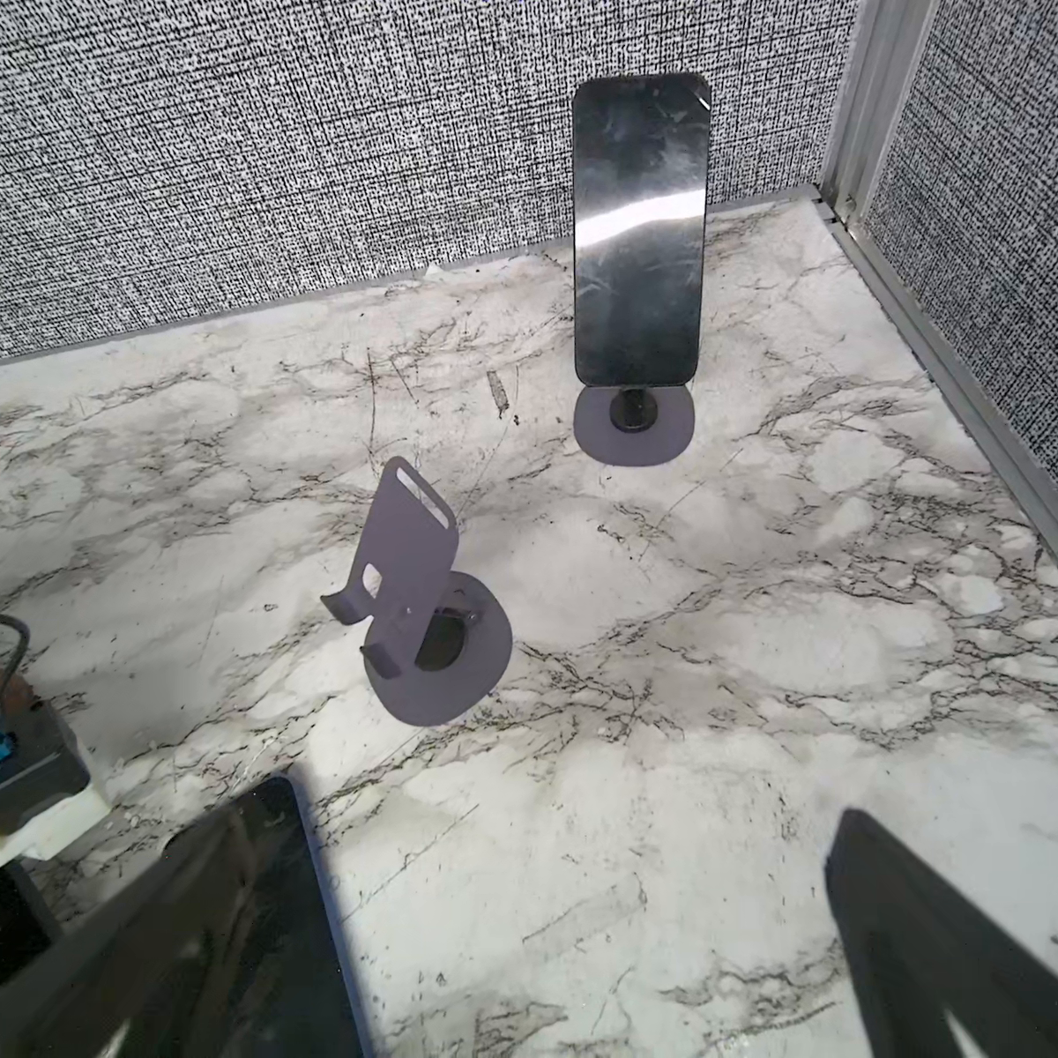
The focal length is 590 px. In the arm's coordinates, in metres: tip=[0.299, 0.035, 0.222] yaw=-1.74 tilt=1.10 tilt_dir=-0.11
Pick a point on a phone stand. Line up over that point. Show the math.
Phone stand: pixel (631, 426)
Spot straight below the gripper: (603, 932)
Error right in the image ≈ 0.033 m
Error up in the image ≈ 0.271 m
Image right, in the arm's axes = (cos(yaw), sin(yaw)) = (cos(-1.74), sin(-1.74)) = (-0.168, -0.986)
Image up, in the arm's axes = (-sin(yaw), cos(yaw)) = (0.986, -0.168)
Move = error right × image right + error up × image up = 0.033 × (-0.168, -0.986) + 0.271 × (0.986, -0.168) = (0.262, -0.078) m
Target = tip + move = (0.299, 0.035) + (0.262, -0.078) = (0.561, -0.043) m
Length of the move = √(0.262² + (-0.078)²) = 0.273 m
Already lined up (within 0.02 m)? 0.273 ≥ 0.02, so no
